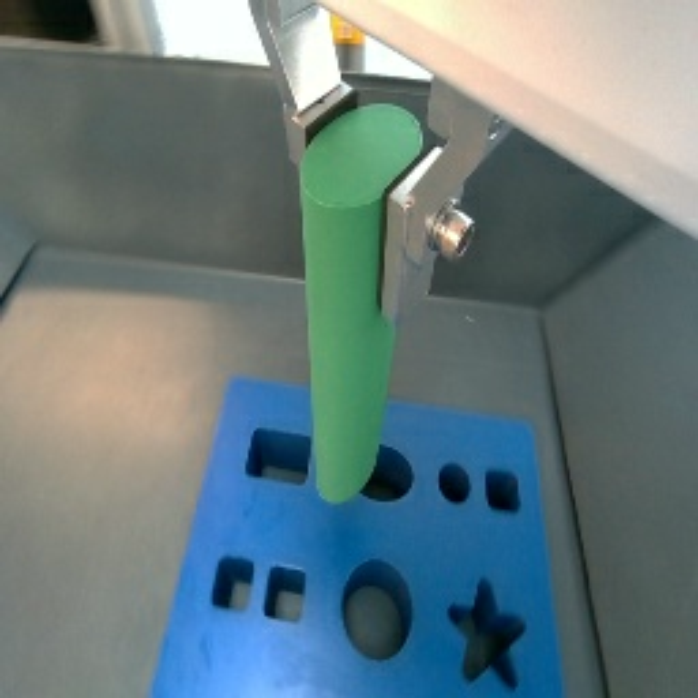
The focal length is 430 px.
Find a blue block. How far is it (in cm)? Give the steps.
Pixel: (271, 568)
Endpoints: (192, 538), (543, 538)
Size in the image = 543 - 192 = 351 px
True size ≈ 22.7 cm
Distance = focal length · true size / size in the image = 430 · 22.7 / 351 = 27.8 cm
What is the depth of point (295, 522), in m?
0.277
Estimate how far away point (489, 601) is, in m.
0.265
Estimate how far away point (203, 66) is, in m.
0.334
